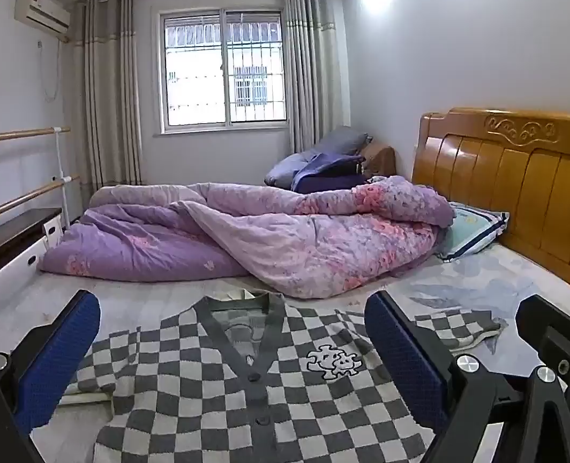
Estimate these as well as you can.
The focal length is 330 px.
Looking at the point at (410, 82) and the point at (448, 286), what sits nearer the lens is the point at (448, 286).
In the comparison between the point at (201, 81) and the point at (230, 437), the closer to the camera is the point at (230, 437).
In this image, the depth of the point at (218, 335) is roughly 74 centimetres.
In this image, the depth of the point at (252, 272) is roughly 107 centimetres.
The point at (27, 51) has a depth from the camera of 188 centimetres.
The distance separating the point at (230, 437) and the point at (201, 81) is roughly 340 centimetres.
